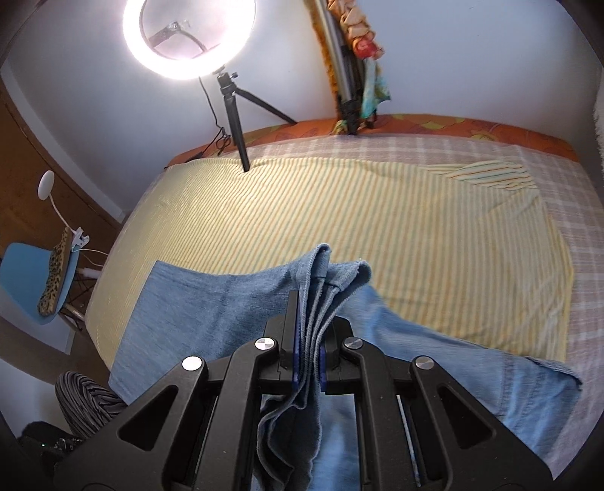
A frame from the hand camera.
### What depth would a depth sensor at the camera report for the tripod at (227, 87)? Round it.
The tripod at (227, 87) lies at roughly 37 cm from the camera.

### Where along the depth axis is the yellow striped sheet at (378, 219), counting from the camera? Round it.
The distance from the camera to the yellow striped sheet at (378, 219) is 28 cm.

### From the camera, how far is the striped cloth at (491, 174)? Round it.
Looking through the camera, the striped cloth at (491, 174) is about 25 cm away.

### Camera distance of the pants at (472, 378)? Round it.
Relative to the camera, the pants at (472, 378) sits at a depth of 12 cm.

### Could you check which is nearer to the camera, the spot at pixel (455, 151) or the spot at pixel (425, 286)?
Out of the spot at pixel (455, 151) and the spot at pixel (425, 286), closest to the camera is the spot at pixel (425, 286).

### Distance of the spot at pixel (443, 116) from the lens? Round it.
Measured from the camera, the spot at pixel (443, 116) is 36 cm away.

### Depth-wise, which is further back, the spot at pixel (202, 142) or the spot at pixel (452, 304)?
Of the spot at pixel (202, 142) and the spot at pixel (452, 304), the one with the larger depth is the spot at pixel (202, 142).

